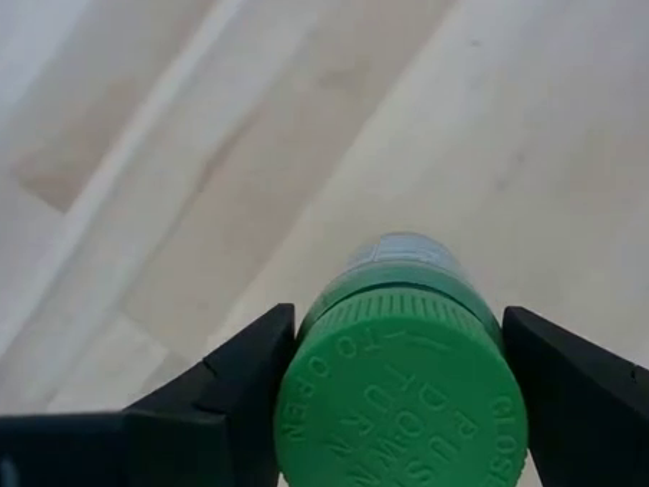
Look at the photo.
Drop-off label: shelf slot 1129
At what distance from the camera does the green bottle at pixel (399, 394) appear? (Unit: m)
0.077 m.

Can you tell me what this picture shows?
A black gripper holds a container with a green push-and-turn cap above a pale wood-look surface.

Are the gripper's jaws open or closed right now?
Closed around an object

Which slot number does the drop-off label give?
Slot 1129

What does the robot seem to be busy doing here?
It seems to be gripping a capped container and holding it over a wooden surface.

